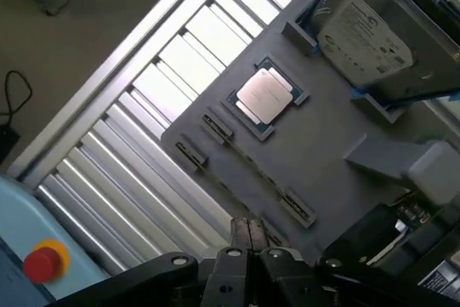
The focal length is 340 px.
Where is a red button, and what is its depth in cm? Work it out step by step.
Location: (42, 264)
Endpoints: (30, 253), (54, 276)
Size in the image = sqrt((54 - 30)^2 + (276 - 253)^2) = 33 px
True size: about 3.0 cm
Distance = focal length * true size / size in the image = 340 * 3.0 / 33 = 30.9 cm
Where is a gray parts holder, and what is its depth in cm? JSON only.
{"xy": [284, 165], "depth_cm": 32.9}
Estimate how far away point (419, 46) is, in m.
0.192
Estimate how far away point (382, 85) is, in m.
0.269
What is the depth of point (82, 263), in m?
0.317
